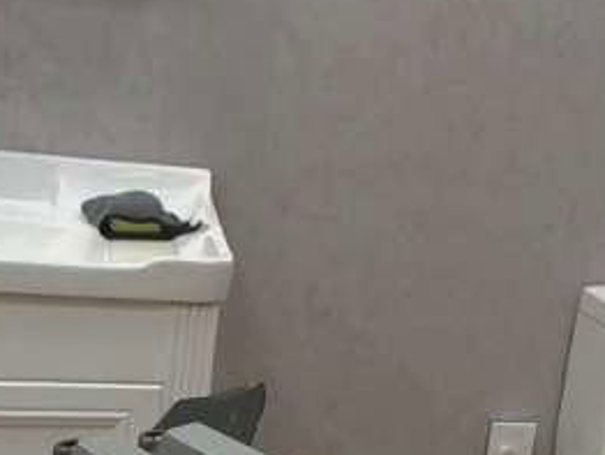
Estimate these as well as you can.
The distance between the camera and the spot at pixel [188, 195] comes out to 1.4 metres.
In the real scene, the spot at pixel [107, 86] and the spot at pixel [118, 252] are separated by 0.3 metres, point to point.
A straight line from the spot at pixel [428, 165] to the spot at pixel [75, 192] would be 0.6 metres long.
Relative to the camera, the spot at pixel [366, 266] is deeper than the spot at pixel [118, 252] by 0.3 metres.
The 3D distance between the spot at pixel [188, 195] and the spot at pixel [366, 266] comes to 0.3 metres.
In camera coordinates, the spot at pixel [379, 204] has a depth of 1.5 metres.
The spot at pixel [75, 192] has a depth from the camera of 1.4 metres.
